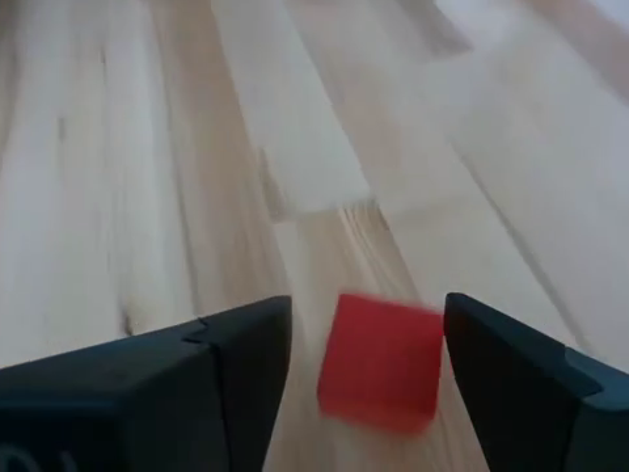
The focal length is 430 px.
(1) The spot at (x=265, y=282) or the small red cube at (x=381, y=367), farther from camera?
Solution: The spot at (x=265, y=282) is more distant.
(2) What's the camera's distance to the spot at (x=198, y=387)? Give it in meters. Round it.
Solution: It's roughly 0.06 m from the lens.
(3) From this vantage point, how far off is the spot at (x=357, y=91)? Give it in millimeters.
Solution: The depth is 219 mm.
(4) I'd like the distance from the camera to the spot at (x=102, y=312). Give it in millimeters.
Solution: About 155 mm from the camera.
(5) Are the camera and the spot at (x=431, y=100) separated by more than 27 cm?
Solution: no
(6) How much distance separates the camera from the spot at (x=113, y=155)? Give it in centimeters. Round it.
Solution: It's roughly 20 cm from the lens.
